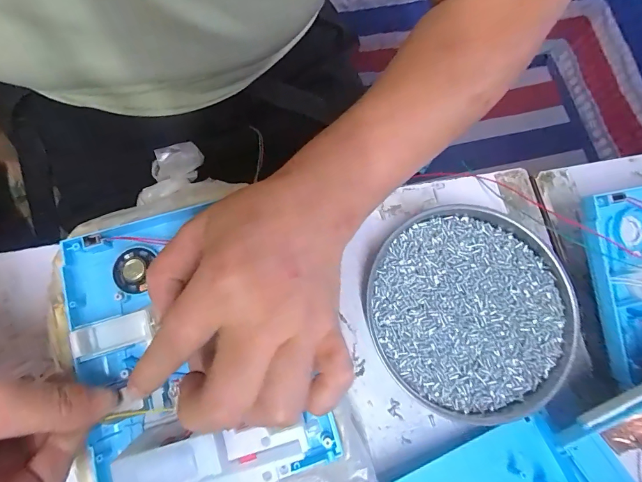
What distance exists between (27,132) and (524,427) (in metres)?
0.473

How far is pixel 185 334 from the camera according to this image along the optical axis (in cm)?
16.1

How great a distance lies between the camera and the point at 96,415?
182 mm

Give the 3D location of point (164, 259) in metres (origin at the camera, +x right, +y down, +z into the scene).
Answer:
(-0.084, 0.010, 0.192)

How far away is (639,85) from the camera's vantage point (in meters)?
0.900

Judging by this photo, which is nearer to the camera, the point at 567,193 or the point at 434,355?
the point at 434,355

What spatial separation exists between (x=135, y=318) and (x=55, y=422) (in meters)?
0.067

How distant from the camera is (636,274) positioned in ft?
0.846

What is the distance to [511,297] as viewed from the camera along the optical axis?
0.878 feet

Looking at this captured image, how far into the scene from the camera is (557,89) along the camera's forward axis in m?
1.130

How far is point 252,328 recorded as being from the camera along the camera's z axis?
0.156 meters

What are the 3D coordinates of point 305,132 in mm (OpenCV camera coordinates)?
(-16, -106, 359)

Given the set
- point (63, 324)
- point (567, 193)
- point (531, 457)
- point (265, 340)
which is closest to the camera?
point (265, 340)

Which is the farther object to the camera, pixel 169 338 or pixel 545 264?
pixel 545 264

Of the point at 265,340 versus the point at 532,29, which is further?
the point at 532,29

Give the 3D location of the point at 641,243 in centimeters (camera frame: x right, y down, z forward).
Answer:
(21.6, 0.1, 26.7)

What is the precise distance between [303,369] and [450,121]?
0.570 feet

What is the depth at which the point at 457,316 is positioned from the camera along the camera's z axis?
0.874 feet

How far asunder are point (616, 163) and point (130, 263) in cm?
36.6

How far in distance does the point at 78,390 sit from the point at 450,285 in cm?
23.3

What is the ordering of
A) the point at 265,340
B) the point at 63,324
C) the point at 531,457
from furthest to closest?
1. the point at 531,457
2. the point at 63,324
3. the point at 265,340

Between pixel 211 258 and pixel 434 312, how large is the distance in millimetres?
166

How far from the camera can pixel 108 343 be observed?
0.213 metres
